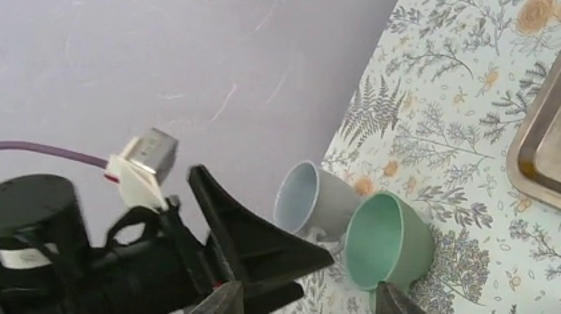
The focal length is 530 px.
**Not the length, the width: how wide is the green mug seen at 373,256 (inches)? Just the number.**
3.5

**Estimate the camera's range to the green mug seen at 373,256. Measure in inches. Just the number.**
20.4

